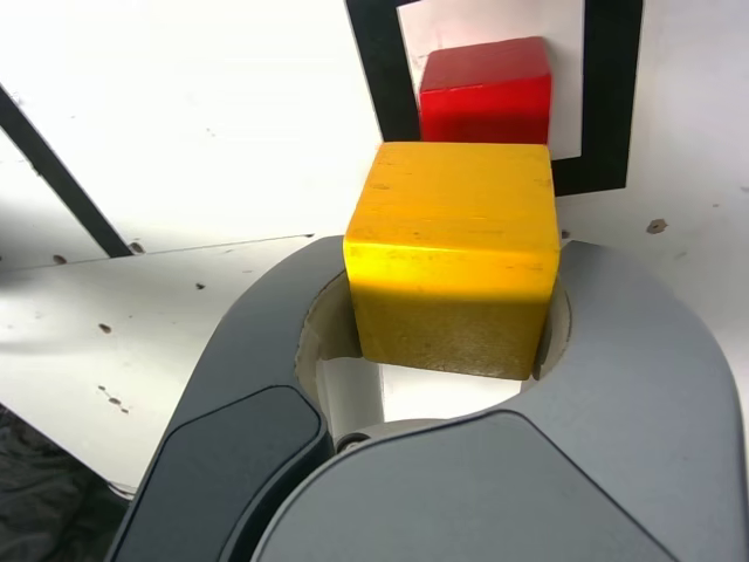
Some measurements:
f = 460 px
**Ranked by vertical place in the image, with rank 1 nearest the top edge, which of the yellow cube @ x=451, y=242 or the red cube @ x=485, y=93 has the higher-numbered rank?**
the yellow cube

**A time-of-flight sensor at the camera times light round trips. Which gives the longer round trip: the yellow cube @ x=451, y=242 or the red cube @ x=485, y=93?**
the red cube

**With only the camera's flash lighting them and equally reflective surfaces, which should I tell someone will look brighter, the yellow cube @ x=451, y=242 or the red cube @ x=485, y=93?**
the yellow cube

